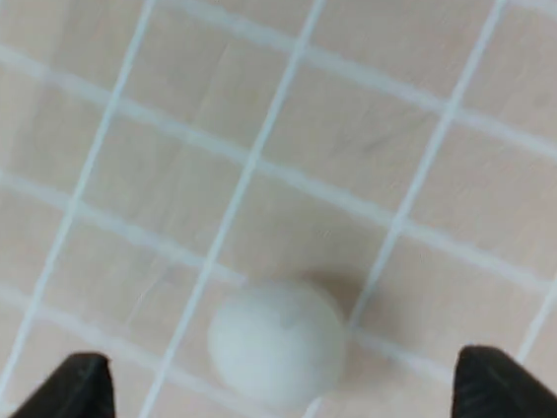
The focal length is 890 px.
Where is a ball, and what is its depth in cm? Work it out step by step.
Position in the image: (275, 333)
Edges: (208, 345), (346, 345)
Apparent span = 346 − 208 = 138 px
Actual span ≈ 4.0 cm
Distance = focal length × actual span / apparent span = 890 × 4.0 / 138 = 25.8 cm
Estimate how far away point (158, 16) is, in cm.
27.3
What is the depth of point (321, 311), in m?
0.250
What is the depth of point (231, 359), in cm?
25.6
